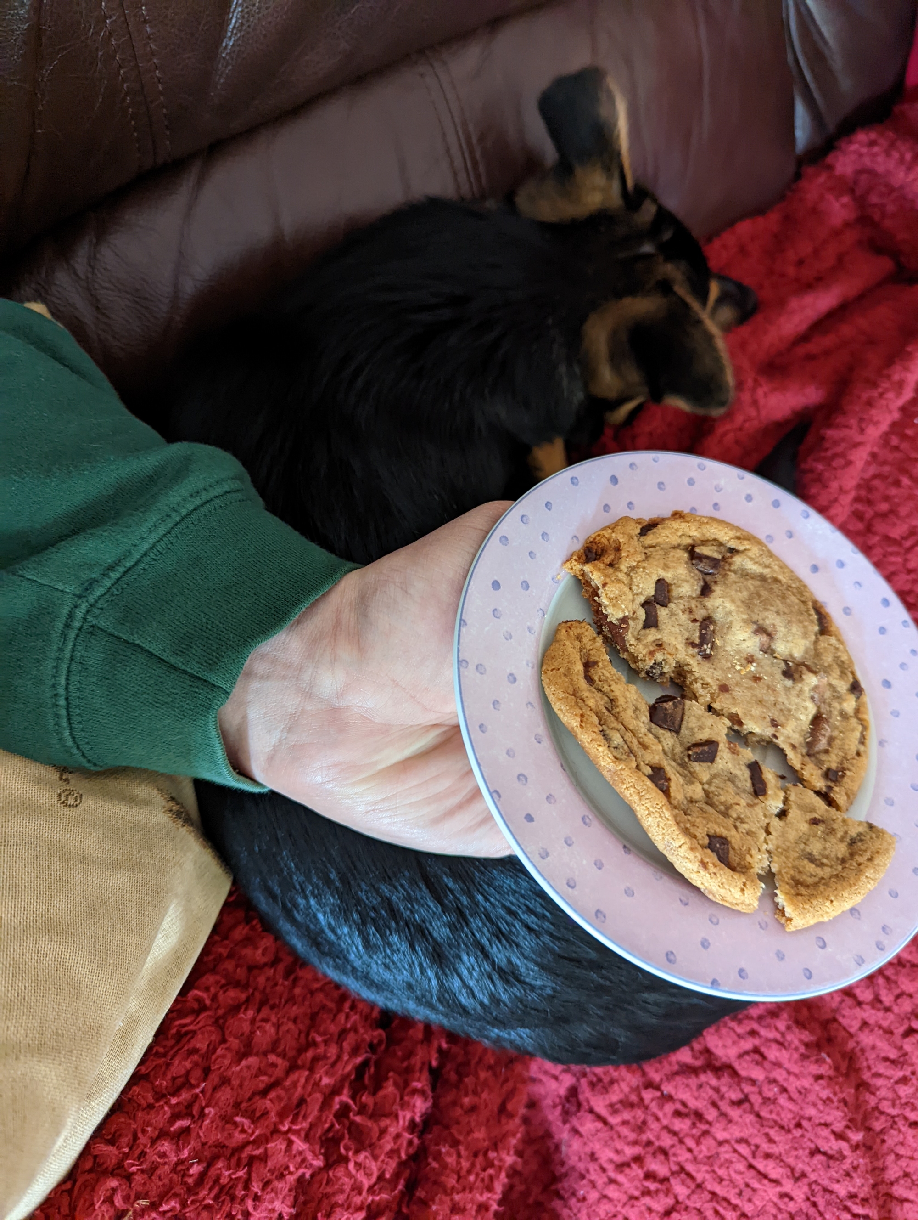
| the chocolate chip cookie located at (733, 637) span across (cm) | 5.0 |
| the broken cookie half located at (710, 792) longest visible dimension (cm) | 11.0 |
